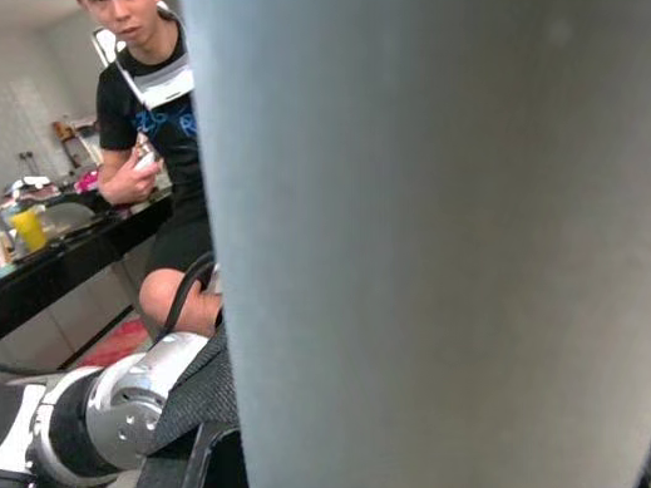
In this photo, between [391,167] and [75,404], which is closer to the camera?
[391,167]

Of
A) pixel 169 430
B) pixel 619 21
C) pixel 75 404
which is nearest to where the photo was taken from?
pixel 619 21

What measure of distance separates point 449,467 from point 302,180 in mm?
32

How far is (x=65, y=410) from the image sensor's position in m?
0.292

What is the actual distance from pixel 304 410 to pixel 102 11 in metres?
1.201

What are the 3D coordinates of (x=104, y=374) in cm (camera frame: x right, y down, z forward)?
(-12.3, 7.3, 28.9)

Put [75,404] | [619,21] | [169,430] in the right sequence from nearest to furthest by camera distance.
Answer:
[619,21] → [169,430] → [75,404]

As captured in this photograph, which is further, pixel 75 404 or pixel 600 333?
pixel 75 404

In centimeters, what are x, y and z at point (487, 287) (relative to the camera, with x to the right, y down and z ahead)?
(1.3, 0.4, 4.1)

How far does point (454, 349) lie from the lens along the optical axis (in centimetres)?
4.4

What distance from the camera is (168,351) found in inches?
11.00

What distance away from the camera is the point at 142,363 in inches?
10.95

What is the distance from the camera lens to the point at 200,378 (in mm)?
76

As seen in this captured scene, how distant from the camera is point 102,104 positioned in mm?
1278

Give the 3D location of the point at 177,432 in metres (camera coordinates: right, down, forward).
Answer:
(-0.020, 0.025, 0.069)

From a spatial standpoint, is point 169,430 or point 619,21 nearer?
point 619,21

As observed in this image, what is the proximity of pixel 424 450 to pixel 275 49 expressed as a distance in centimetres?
4.0

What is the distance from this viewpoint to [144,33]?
3.636ft

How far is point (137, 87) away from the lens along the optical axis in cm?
122.7

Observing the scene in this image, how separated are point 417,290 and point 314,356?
1.3 centimetres

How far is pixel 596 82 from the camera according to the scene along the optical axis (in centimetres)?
3.4

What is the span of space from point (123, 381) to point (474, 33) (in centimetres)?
27.6
